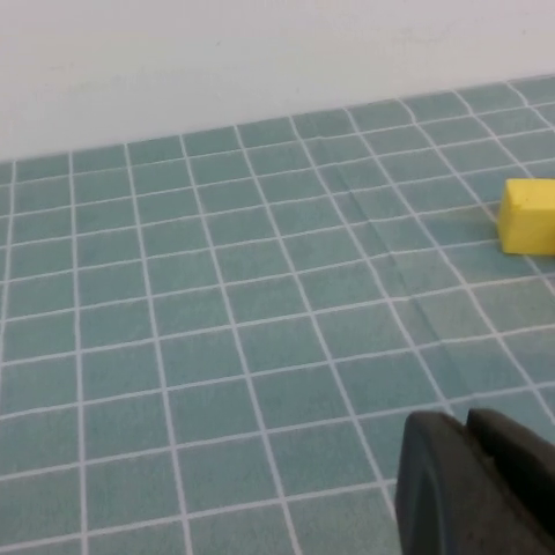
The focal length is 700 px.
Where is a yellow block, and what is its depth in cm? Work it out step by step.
Pixel: (527, 205)
Edges: (526, 179), (526, 253)
Apparent size = 253 − 179 = 74 px
Actual size ≈ 4.7 cm
Distance from the camera = focal length × actual size / apparent size = 700 × 4.7 / 74 = 44.5 cm
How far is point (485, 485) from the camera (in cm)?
8.9
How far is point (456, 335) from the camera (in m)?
0.406
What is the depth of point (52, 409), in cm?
39.4
